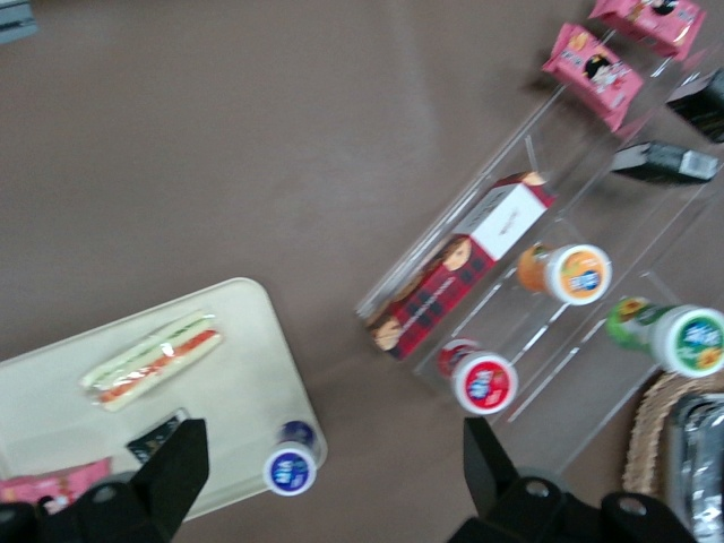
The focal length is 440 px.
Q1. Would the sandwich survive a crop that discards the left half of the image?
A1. No

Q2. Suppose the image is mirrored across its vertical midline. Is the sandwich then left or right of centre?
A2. Right

